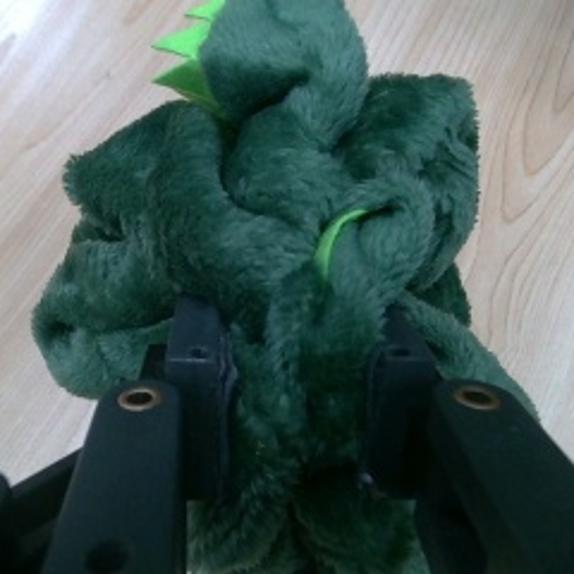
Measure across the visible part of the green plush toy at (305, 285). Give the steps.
Actual size ≈ 9.8 cm
Edges: (49, 285), (460, 285)
Size in pixels = 460 − 49 = 411 px
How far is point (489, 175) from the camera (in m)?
0.25
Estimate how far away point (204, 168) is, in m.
0.09
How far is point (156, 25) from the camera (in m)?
0.28
